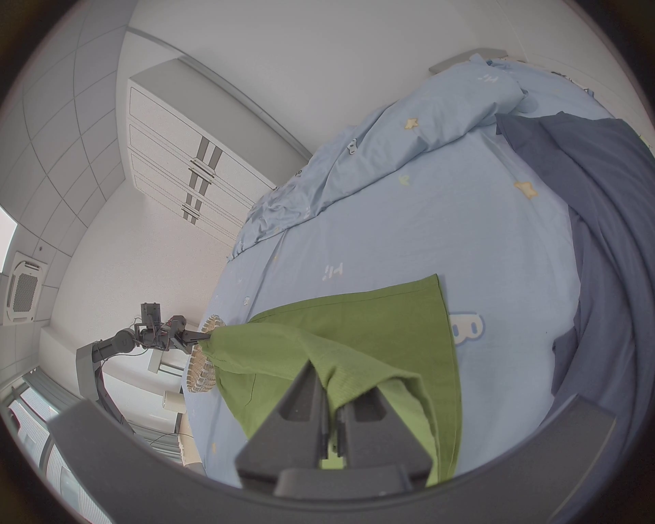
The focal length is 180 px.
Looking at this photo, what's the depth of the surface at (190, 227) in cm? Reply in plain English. Depth: 204.9 cm.
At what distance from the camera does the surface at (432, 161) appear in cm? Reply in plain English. Its depth is about 28.6 cm.
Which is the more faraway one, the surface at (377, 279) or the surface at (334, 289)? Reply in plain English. My answer is the surface at (334, 289).
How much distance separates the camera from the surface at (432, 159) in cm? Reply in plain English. About 28.8 cm.
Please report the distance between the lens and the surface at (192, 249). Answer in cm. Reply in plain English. 219.5 cm or so.
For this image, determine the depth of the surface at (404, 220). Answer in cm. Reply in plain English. The camera is 27.1 cm from the surface at (404, 220).
